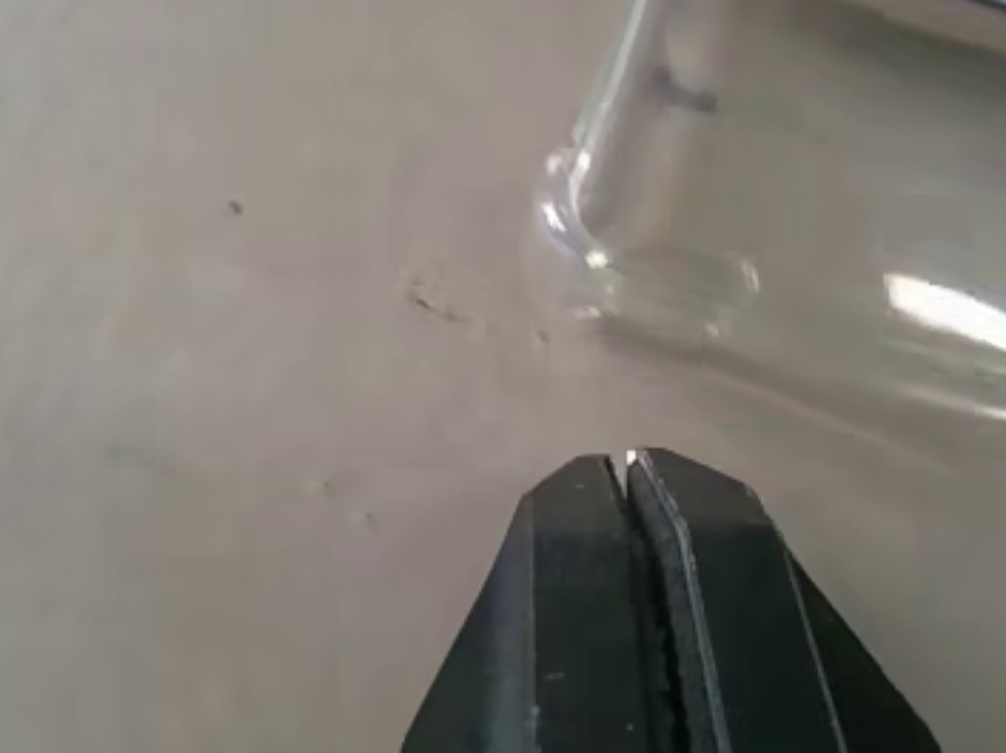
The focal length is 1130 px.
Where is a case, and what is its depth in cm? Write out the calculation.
Pixel: (876, 221)
Opposite edges: (818, 405), (923, 34)
Size in the image = sqrt((923 - 818)^2 + (405 - 34)^2) = 386 px
True size: about 4.3 cm
Distance from the camera = focal length * true size / size in the image = 1130 * 4.3 / 386 = 12.6 cm
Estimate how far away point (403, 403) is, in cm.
11.7
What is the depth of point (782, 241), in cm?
11.2
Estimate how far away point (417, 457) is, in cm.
11.4
